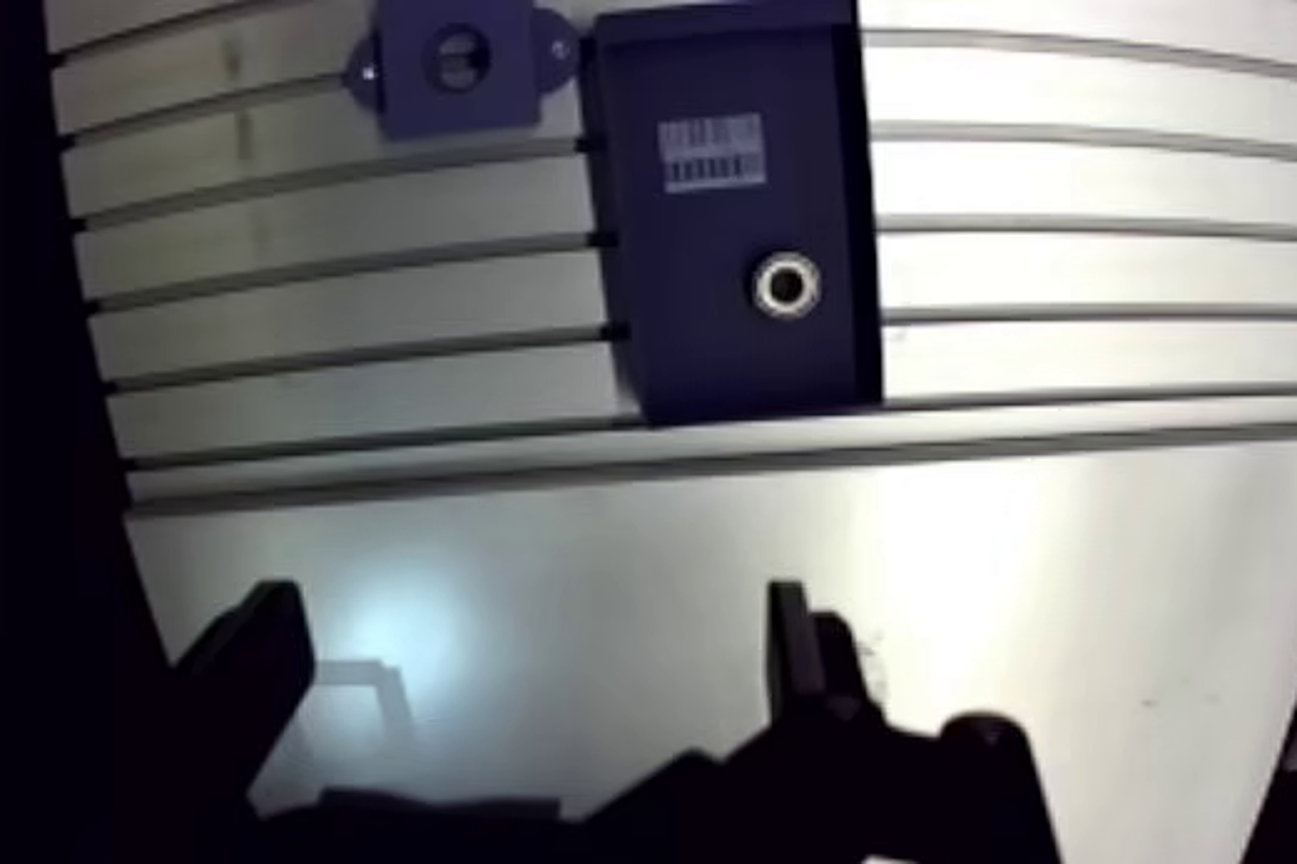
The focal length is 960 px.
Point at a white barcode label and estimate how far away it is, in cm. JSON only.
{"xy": [715, 145], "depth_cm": 45.3}
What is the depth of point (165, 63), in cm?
41.9
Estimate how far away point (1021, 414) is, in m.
0.53
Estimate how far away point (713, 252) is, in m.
0.47
